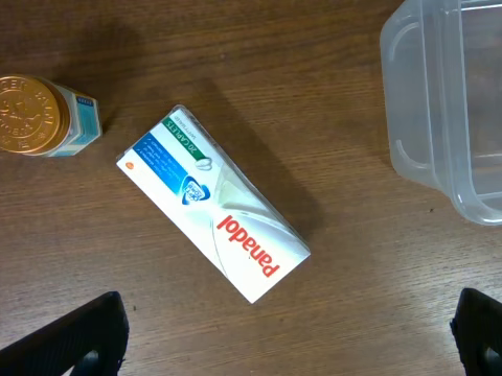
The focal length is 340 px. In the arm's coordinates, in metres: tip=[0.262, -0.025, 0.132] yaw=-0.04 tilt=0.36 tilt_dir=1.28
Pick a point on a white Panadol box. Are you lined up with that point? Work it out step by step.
White Panadol box: at (175, 163)
Spot straight below the gripper: (275, 223)
Offset right in the picture ~ -0.058 m
Offset up in the picture ~ 0.037 m
Picture right, in the arm's axes = (cos(yaw), sin(yaw)) = (cos(-0.04), sin(-0.04)) = (0.999, -0.040)
Picture up, in the arm's axes = (-sin(yaw), cos(yaw)) = (0.040, 0.999)
Move = offset right * picture right + offset up * picture up = -0.058 * (0.999, -0.040) + 0.037 * (0.040, 0.999) = (-0.056, 0.039) m
New position = tip + move = (0.262, -0.025) + (-0.056, 0.039) = (0.206, 0.014) m
Distance to move = sqrt((-0.056)**2 + 0.039**2) = 0.068 m
Lined up (within 0.02 m)? 0.068 >= 0.02, so no
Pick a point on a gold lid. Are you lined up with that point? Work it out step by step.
Gold lid: at (22, 113)
Spot straight below the gripper: (275, 223)
Offset right in the picture ~ -0.125 m
Offset up in the picture ~ 0.062 m
Picture right, in the arm's axes = (cos(yaw), sin(yaw)) = (cos(-0.04), sin(-0.04)) = (0.999, -0.040)
Picture up, in the arm's axes = (-sin(yaw), cos(yaw)) = (0.040, 0.999)
Move = offset right * picture right + offset up * picture up = -0.125 * (0.999, -0.040) + 0.062 * (0.040, 0.999) = (-0.122, 0.067) m
New position = tip + move = (0.262, -0.025) + (-0.122, 0.067) = (0.140, 0.042) m
Distance to move = sqrt((-0.122)**2 + 0.067**2) = 0.139 m
Lined up (within 0.02 m)? 0.139 >= 0.02, so no
